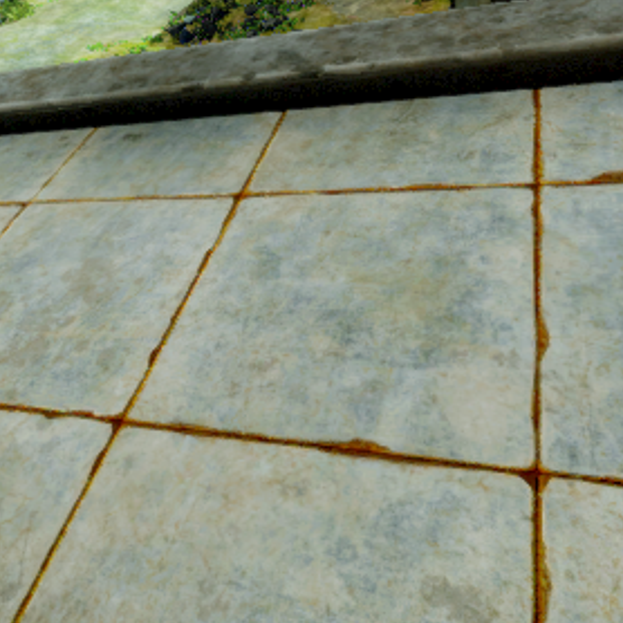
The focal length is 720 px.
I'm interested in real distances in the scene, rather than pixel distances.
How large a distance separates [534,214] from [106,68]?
2.97m

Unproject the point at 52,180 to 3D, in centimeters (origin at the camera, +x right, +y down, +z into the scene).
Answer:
(-149, -75, 393)

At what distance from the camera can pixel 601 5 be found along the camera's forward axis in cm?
347

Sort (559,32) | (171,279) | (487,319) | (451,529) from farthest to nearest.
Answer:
(559,32) → (171,279) → (487,319) → (451,529)

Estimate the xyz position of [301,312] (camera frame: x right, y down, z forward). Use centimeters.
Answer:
(-5, -1, 272)

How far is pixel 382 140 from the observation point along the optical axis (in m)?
3.46

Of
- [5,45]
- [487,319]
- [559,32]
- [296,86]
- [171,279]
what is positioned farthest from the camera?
[5,45]

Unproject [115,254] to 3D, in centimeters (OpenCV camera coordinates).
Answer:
(-91, -27, 325)

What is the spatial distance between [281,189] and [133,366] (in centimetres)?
113

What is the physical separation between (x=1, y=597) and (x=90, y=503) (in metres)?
0.34

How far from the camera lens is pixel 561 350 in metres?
2.37

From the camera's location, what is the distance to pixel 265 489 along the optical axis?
223cm

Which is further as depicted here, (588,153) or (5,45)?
(5,45)

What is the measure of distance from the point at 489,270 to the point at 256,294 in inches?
34.0

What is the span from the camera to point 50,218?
11.9ft

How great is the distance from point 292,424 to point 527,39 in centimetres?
223

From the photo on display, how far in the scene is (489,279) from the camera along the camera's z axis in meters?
2.65

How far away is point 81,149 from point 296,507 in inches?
111

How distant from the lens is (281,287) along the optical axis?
2.84 m

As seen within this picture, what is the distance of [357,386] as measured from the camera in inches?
95.4

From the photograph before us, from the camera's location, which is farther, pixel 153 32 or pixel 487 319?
pixel 153 32

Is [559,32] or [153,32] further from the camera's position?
[153,32]

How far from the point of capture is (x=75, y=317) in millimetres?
2979
